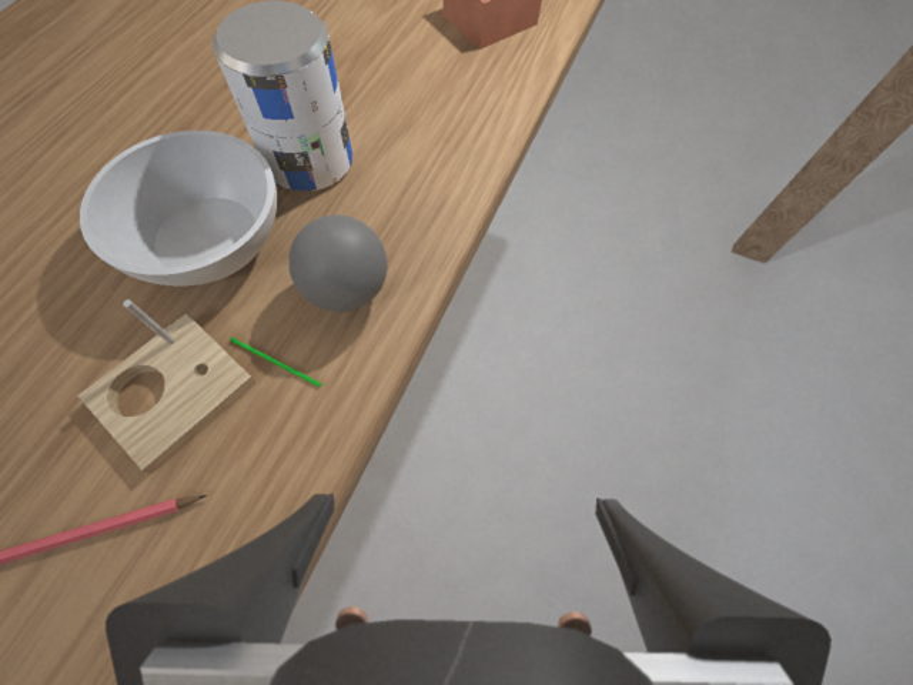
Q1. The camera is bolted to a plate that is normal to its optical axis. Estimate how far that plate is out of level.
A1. 25°

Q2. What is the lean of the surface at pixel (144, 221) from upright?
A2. 39°

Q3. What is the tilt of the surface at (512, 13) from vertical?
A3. 0°

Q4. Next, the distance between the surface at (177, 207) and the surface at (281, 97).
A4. 0.134 metres

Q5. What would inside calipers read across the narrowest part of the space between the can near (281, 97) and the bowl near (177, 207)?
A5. 0.006 metres

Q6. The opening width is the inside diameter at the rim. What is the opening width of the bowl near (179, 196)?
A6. 0.118 metres

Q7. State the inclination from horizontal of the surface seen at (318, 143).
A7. 90°

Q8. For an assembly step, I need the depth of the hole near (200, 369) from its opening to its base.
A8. 0.006 metres

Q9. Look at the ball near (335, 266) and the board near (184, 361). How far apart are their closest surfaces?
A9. 0.061 metres

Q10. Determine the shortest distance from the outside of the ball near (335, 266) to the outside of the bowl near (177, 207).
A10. 0.024 metres

